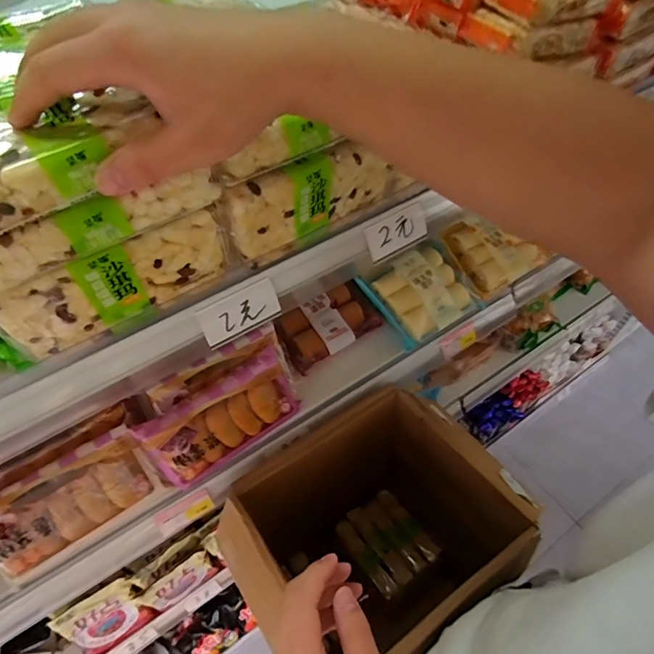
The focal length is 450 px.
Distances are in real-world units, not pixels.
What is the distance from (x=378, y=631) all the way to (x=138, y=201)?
2.680ft

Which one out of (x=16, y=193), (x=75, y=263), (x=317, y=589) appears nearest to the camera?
(x=16, y=193)

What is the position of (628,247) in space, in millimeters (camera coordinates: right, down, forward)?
(184, -49, 273)

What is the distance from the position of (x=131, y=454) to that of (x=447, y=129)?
1.587 ft

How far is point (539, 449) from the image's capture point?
1826mm

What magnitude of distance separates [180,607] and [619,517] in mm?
790

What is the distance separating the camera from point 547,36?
1.427 feet

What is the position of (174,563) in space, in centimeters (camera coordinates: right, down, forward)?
(-26.5, 41.0, 77.6)

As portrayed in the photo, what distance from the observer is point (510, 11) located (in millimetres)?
420

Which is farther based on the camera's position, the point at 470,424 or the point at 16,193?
the point at 470,424

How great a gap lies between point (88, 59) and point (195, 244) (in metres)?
0.126

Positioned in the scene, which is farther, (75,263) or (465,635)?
(465,635)

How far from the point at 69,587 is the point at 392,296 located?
0.552 meters

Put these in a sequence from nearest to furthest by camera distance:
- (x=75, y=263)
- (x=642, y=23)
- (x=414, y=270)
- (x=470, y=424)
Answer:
(x=75, y=263)
(x=642, y=23)
(x=414, y=270)
(x=470, y=424)

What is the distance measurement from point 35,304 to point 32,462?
1.096 feet

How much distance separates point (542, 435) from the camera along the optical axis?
1.807m

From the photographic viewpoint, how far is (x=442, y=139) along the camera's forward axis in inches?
10.10

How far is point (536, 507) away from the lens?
55.1 centimetres

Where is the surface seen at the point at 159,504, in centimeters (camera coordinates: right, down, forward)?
(-20.6, 21.7, 54.8)

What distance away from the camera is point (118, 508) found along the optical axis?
20.65 inches

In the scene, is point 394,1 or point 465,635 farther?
point 394,1

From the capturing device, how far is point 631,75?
52.6cm

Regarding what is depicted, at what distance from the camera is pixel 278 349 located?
0.613 metres
